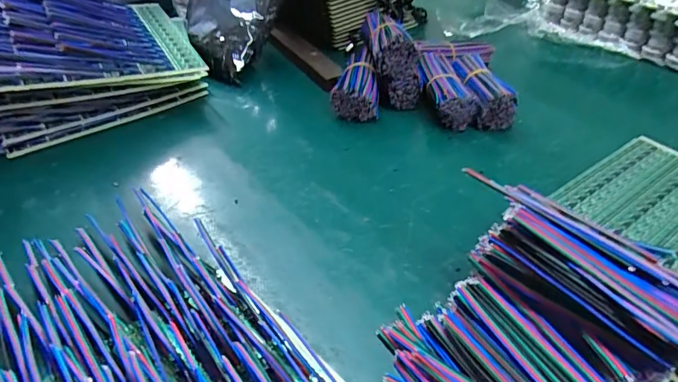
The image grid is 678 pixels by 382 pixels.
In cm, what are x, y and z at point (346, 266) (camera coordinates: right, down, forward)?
(0.5, 5.2, 30.8)

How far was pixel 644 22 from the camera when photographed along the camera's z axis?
1.866 feet

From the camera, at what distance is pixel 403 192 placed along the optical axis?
36.9 cm

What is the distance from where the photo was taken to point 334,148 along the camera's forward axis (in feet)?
1.363

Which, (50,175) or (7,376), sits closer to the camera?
(7,376)

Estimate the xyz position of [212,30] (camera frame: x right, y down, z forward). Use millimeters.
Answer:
(-147, -186, 522)

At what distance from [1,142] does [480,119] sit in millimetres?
442

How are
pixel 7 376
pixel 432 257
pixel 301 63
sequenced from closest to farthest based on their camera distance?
1. pixel 7 376
2. pixel 432 257
3. pixel 301 63

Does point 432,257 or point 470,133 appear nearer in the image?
point 432,257

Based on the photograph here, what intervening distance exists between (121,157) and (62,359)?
0.222m

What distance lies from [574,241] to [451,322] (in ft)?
0.261

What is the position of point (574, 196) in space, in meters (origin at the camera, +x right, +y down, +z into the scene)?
(0.169, 0.004, 0.322)

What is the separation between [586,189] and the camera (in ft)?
1.074

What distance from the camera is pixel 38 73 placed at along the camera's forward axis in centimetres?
37.4

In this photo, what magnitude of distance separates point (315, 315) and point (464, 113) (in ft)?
0.845

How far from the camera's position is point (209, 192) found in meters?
0.368

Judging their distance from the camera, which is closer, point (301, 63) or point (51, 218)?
point (51, 218)

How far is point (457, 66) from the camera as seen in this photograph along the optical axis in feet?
1.619

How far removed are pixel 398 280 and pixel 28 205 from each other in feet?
0.935

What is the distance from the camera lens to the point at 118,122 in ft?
1.463

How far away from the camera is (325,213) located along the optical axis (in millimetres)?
345

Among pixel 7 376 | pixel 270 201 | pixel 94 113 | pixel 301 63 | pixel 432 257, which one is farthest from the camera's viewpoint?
pixel 301 63

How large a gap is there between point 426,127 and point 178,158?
0.241 m
